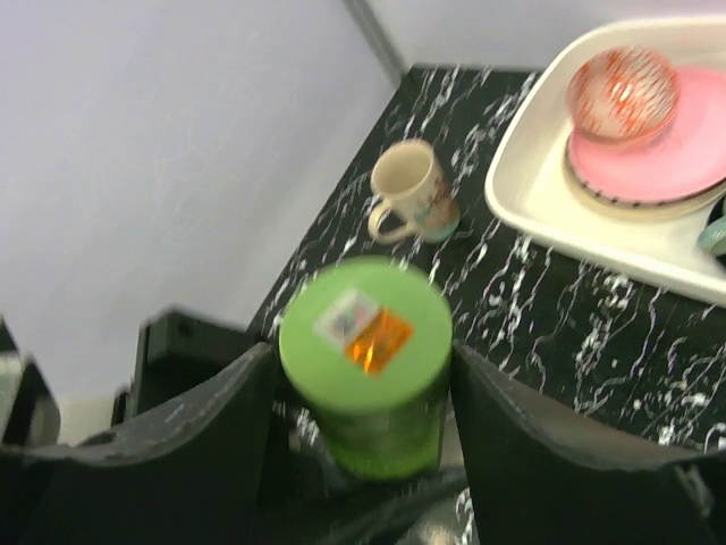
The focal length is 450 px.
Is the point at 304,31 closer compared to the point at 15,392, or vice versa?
the point at 15,392

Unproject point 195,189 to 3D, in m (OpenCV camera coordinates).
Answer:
(-0.277, -0.142, 0.713)

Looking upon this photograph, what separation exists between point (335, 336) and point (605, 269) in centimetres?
51.5

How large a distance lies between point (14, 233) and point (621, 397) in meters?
0.76

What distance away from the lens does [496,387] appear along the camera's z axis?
10.5 cm

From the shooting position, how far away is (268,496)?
17.5 cm

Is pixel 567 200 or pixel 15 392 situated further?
pixel 567 200

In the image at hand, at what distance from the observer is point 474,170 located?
2.339 feet

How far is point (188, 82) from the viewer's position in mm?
649

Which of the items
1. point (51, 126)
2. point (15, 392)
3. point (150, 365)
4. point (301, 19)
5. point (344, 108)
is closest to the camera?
point (15, 392)

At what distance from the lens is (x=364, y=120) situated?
906mm

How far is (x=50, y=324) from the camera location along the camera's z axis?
0.63m

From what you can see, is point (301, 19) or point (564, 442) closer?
point (564, 442)

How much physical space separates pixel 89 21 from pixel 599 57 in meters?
0.64

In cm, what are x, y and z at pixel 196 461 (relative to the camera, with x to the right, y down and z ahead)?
(-3.1, 3.4, 8.1)

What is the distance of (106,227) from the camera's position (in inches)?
25.15

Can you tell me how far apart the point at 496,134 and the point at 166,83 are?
0.51m

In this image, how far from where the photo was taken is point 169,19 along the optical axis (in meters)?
0.60

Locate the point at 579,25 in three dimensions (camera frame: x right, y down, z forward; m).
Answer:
(0.300, -0.357, 0.624)

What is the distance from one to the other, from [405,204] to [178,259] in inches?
15.50

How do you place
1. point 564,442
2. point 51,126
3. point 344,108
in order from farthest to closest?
1. point 344,108
2. point 51,126
3. point 564,442

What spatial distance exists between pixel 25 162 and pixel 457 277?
58.4 cm

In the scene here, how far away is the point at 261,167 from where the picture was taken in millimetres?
780
